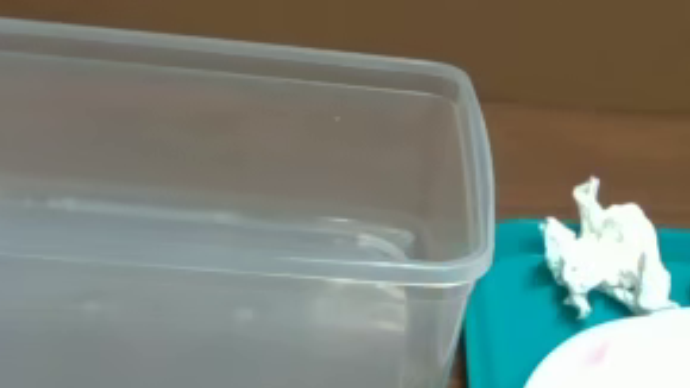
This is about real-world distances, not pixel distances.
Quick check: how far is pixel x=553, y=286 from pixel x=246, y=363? 0.200m
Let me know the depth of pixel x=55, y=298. 0.255m
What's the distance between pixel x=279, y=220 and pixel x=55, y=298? 0.191m
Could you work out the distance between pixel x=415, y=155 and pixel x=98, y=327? 0.192m
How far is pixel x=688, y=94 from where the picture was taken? 0.613m
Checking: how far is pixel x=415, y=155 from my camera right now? 0.401m
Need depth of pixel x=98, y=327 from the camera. 0.261m
